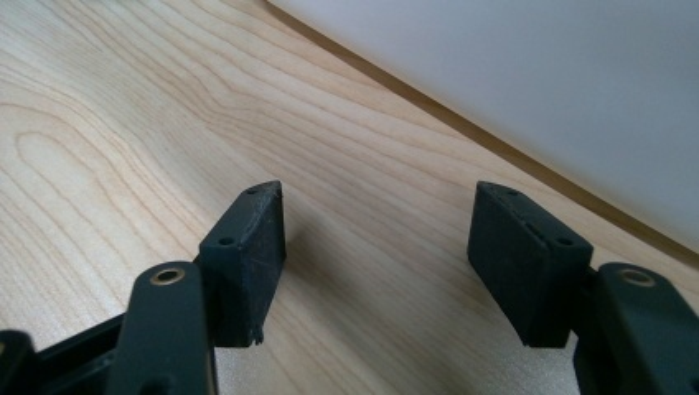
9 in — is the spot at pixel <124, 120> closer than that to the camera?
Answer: yes
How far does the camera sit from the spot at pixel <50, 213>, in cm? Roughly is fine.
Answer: Close to 11 cm.
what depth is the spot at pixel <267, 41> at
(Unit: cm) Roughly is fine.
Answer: That's 15 cm.
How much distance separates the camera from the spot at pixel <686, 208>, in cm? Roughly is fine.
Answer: Roughly 9 cm from the viewpoint.
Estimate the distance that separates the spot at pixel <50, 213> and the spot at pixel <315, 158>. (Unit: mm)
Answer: Estimated: 86 mm.
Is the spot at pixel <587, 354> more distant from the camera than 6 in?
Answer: no
